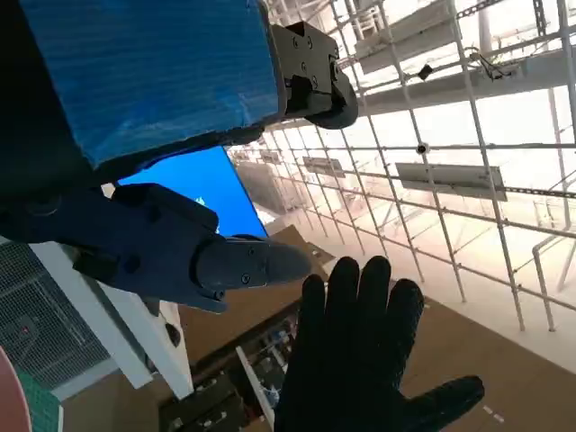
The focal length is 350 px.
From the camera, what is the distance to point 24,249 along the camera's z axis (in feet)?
3.350

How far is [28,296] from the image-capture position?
3.452 feet

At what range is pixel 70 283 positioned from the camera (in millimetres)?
931

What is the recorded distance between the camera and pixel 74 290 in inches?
36.84
